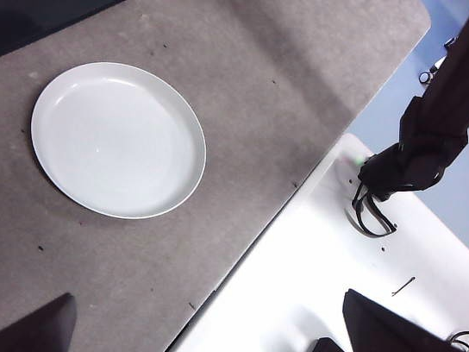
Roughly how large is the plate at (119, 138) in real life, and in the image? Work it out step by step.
Actual size: about 18.7 cm
Edges: (38, 100), (199, 181)
Size in the image = sqrt((199 - 38)^2 + (181 - 100)^2) = 180 px
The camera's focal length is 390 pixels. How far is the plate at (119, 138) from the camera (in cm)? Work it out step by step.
Distance from the camera = focal length * actual size / size in the image = 390 * 18.7 / 180 = 40.5 cm
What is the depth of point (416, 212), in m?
0.606
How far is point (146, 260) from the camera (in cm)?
40.6
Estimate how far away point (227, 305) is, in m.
0.427
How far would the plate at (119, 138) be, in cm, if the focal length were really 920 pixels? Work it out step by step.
Distance from the camera = focal length * actual size / size in the image = 920 * 18.7 / 180 = 95.6 cm
